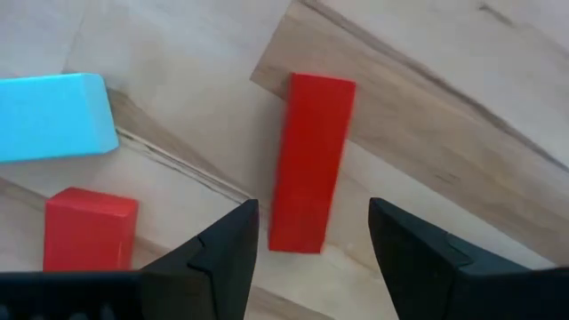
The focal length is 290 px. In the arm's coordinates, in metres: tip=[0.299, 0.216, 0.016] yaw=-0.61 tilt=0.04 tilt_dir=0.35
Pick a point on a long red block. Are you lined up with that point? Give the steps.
Long red block: at (311, 160)
Where the gripper would land: (314, 193)
Offset right in the picture ~ -0.002 m
Offset up in the picture ~ 0.015 m
Picture right, in the arm's axes = (cos(yaw), sin(yaw)) = (cos(-0.61), sin(-0.61)) = (0.820, -0.573)
Picture up, in the arm's axes = (-sin(yaw), cos(yaw)) = (0.573, 0.820)
Move = offset right * picture right + offset up * picture up = -0.002 * (0.820, -0.573) + 0.015 * (0.573, 0.820) = (0.007, 0.013) m
Target = tip + move = (0.299, 0.216) + (0.007, 0.013) = (0.306, 0.229) m
Length of the move = sqrt(0.007**2 + 0.013**2) = 0.015 m
Lined up (within 0.02 m)? 0.015 < 0.02, so yes
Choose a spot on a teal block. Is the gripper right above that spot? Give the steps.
Teal block: at (53, 117)
Where the gripper would land: (314, 193)
Offset right in the picture ~ -0.096 m
Offset up in the picture ~ 0.034 m
Picture right, in the arm's axes = (cos(yaw), sin(yaw)) = (cos(-0.61), sin(-0.61)) = (0.820, -0.573)
Picture up, in the arm's axes = (-sin(yaw), cos(yaw)) = (0.573, 0.820)
Move = offset right * picture right + offset up * picture up = -0.096 * (0.820, -0.573) + 0.034 * (0.573, 0.820) = (-0.059, 0.083) m
Target = tip + move = (0.299, 0.216) + (-0.059, 0.083) = (0.240, 0.299) m
Length of the move = sqrt((-0.059)**2 + 0.083**2) = 0.102 m
Lined up (within 0.02 m)? 0.102 >= 0.02, so no
